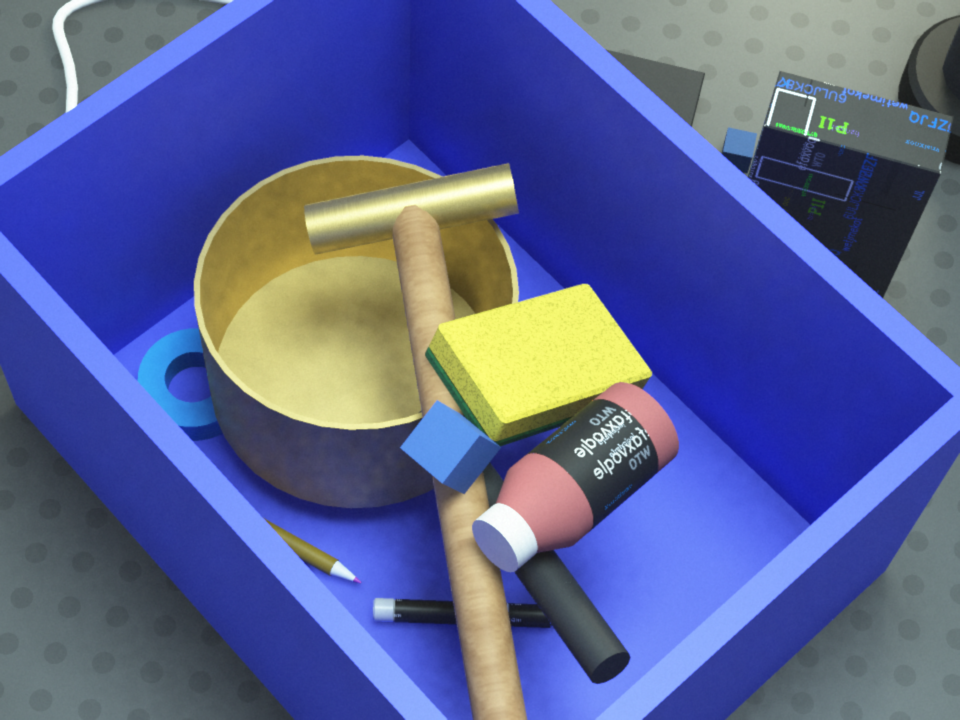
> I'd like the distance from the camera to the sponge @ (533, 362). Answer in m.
0.960
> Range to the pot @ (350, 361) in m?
1.102
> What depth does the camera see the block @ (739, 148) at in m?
1.187
